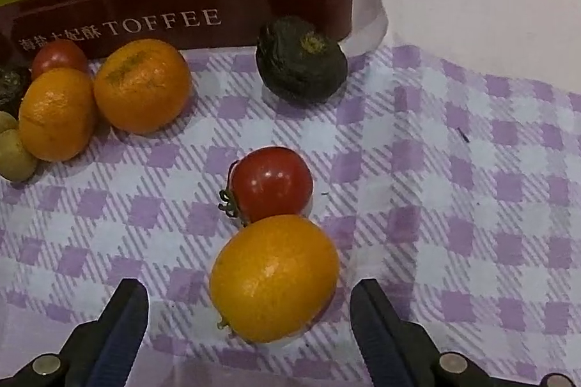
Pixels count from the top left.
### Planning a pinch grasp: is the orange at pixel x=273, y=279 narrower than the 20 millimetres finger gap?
no

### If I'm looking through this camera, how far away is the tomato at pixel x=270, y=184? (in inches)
about 5.0 inches

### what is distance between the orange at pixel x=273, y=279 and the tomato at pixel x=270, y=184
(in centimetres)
about 3.3 centimetres

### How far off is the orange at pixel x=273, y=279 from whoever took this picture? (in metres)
about 0.107 metres

